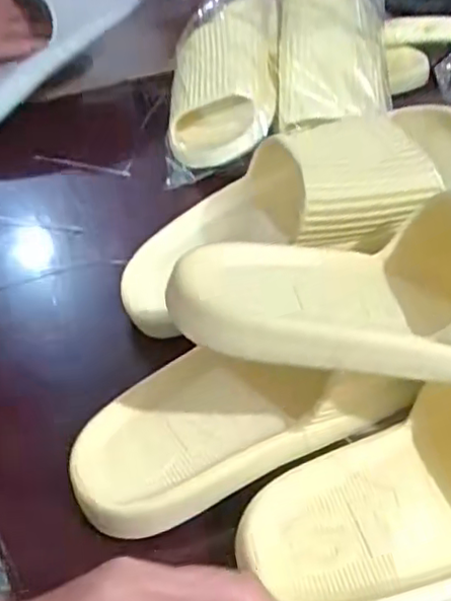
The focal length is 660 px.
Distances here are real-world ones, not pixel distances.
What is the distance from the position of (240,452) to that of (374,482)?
0.072 m

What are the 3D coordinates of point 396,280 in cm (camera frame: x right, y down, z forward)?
(9.7, -1.1, 37.7)

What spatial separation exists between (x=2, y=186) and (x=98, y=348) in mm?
216

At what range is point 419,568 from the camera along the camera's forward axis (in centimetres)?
32.0

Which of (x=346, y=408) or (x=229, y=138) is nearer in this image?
(x=346, y=408)

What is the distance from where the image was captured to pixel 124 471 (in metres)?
0.354

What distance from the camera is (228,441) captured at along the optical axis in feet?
1.193

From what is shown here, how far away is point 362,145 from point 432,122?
0.048m

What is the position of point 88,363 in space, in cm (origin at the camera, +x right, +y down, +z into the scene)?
(-15.6, 7.2, 75.6)

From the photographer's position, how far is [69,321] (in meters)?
0.710

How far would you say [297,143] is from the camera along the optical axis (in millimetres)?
461

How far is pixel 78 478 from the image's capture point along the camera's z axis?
352mm

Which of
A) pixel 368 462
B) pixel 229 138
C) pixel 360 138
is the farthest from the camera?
pixel 229 138

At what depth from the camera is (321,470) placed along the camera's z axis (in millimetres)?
352

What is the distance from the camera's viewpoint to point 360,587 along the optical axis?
1.044ft

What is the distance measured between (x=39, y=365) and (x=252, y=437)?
0.451 metres

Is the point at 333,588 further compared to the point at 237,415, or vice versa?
the point at 237,415

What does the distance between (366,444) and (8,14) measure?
612mm

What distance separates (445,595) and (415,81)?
619 millimetres

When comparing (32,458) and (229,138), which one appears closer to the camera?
(229,138)

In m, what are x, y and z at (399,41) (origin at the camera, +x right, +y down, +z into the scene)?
(0.203, -0.302, 0.786)

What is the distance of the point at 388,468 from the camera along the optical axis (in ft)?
1.156

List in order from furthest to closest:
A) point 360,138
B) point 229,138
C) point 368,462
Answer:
point 229,138
point 360,138
point 368,462
